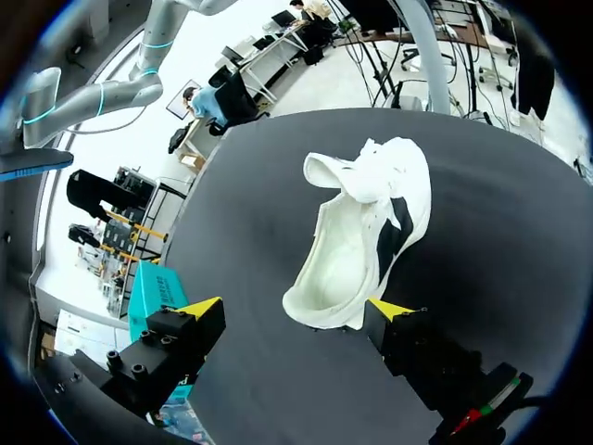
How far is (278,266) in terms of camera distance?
0.361 meters

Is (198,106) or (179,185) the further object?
(179,185)

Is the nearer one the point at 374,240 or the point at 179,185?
the point at 374,240

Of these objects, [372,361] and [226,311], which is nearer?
[372,361]

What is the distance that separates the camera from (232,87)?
1.541 metres

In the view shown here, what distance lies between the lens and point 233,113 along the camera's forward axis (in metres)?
1.842

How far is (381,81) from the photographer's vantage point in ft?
2.811

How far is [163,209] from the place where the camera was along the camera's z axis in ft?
8.694

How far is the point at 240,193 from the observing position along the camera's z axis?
1.767 feet

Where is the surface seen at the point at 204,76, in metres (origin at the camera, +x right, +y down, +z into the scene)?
(-1.448, -2.411, 2.181)

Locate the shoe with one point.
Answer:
(361,233)

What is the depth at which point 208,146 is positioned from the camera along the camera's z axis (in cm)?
270.6

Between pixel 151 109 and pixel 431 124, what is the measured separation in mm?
3241

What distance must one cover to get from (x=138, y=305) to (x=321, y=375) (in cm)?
76.1

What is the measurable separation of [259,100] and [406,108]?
9.655ft

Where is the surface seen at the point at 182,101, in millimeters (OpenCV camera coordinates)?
(-1665, -1857, 2088)

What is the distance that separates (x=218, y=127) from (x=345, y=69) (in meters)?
1.841

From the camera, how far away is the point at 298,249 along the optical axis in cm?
34.7
